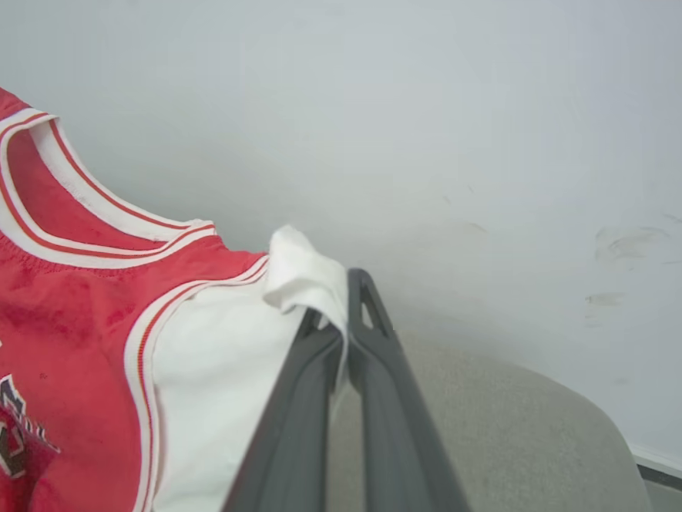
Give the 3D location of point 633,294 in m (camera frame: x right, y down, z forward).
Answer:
(0.408, 0.054, 0.517)

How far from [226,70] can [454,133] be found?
32.3cm

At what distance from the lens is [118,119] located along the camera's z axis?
0.62 m

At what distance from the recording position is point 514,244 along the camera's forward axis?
532mm

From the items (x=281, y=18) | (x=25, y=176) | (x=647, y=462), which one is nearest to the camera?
(x=25, y=176)

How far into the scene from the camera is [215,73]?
52.9 centimetres

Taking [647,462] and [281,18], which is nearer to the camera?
[281,18]

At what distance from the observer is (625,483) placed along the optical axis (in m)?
0.33

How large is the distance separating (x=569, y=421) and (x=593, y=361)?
0.28 meters

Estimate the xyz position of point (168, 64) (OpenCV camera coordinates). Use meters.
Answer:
(-0.252, -0.279, 0.543)

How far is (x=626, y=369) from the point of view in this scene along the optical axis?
1.929 ft

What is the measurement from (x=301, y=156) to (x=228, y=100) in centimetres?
13.2

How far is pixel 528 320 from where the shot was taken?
0.59m

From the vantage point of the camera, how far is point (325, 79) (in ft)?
1.60

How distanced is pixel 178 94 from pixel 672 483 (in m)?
1.10

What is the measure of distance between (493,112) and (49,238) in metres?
0.46

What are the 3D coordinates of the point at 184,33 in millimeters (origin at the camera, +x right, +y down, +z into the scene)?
(-215, -306, 512)

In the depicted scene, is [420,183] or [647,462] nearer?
[420,183]

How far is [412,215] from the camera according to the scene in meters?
0.56

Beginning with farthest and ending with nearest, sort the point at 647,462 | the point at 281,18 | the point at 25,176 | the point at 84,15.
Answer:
1. the point at 647,462
2. the point at 84,15
3. the point at 281,18
4. the point at 25,176

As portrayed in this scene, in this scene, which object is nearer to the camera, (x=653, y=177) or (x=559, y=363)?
(x=653, y=177)

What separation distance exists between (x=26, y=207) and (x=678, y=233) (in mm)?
663

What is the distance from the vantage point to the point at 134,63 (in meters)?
0.56
